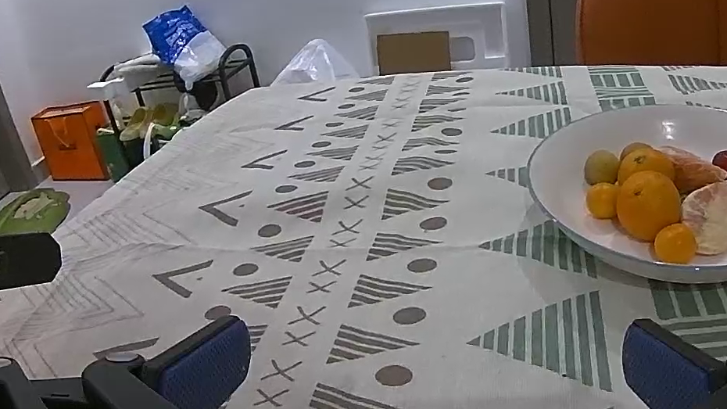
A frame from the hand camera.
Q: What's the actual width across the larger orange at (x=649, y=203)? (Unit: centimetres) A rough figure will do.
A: Approx. 4cm
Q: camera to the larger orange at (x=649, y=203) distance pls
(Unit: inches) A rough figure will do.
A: Approx. 13in
